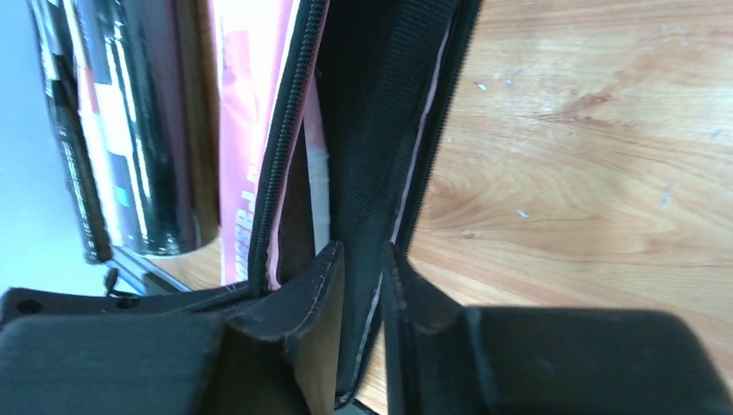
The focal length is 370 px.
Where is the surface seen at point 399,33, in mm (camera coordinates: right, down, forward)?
(14, -67, 143)

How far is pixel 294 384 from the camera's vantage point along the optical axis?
6.7 cm

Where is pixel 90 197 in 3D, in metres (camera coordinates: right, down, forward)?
(-0.306, -0.009, 0.412)

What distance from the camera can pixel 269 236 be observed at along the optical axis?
5.77 inches

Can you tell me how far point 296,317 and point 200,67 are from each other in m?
0.226

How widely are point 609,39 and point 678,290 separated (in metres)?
0.087

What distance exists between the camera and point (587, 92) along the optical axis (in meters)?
0.126

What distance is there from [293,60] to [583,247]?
0.125m

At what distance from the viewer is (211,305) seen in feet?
0.541

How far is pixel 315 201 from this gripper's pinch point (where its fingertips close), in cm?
3.7

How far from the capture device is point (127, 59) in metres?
0.221

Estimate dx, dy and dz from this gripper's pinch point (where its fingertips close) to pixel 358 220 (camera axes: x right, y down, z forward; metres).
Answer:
(0.004, -0.011, 0.031)

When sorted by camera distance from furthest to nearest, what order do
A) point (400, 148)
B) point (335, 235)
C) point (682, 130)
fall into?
1. point (335, 235)
2. point (400, 148)
3. point (682, 130)

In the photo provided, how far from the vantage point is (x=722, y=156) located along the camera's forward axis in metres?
0.109

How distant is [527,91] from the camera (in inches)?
5.43

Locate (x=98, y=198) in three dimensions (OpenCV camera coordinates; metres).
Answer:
(-0.301, -0.008, 0.419)

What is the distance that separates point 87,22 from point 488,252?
0.260 metres

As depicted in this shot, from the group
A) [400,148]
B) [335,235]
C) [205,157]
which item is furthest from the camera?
[205,157]

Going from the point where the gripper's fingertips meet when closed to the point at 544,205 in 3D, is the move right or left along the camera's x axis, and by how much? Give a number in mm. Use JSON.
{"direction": "right", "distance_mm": 77}

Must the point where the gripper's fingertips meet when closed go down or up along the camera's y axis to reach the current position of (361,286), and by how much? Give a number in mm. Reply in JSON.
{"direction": "down", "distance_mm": 25}

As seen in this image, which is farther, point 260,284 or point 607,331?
point 260,284

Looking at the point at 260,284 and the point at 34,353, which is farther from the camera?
the point at 260,284

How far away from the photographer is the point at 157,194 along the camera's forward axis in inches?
10.11

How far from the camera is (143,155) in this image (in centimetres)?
24.3

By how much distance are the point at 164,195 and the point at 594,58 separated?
10.19 inches

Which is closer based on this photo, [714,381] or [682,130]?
[714,381]

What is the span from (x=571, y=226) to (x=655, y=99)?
1.98 inches
